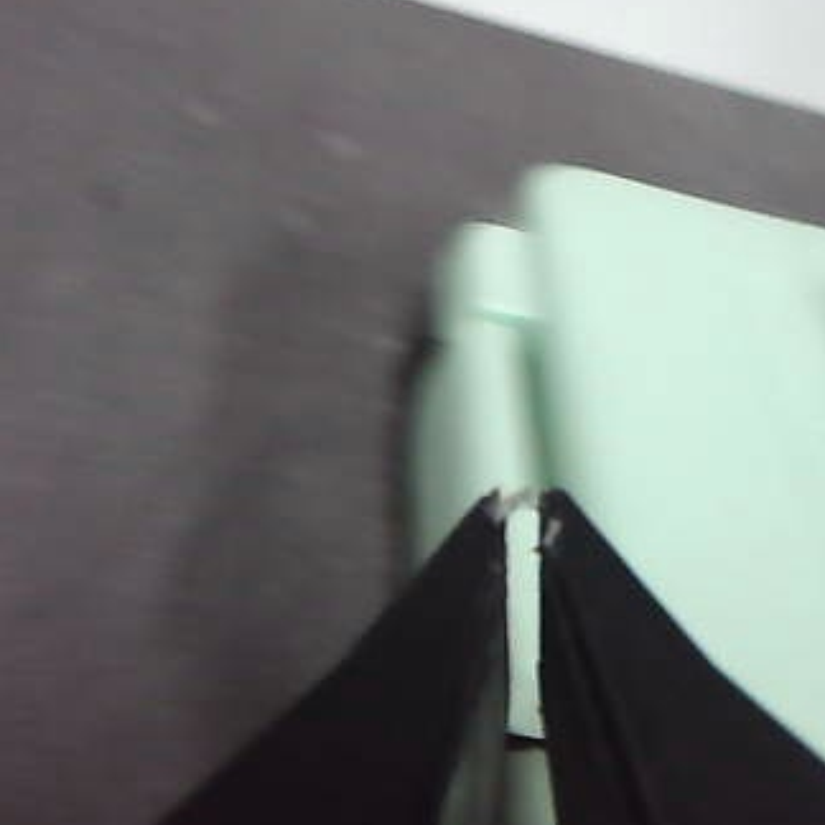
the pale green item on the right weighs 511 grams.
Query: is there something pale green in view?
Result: yes, there is
Query: In the direction the gripper is pointing, how far off is the spot seen at (760, 482)? I need it in inches. Roughly is fine. Digits only.
Result: 7
Query: What direction, left or right, puts the gripper in line with the spot seen at (760, 482)?
Result: right
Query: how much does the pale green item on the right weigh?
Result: 511 grams
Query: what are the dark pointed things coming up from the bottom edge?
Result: they look like the two fingers of the gripper.
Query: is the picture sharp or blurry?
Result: it's fairly blurry, with what looks like motion blur across much of it.
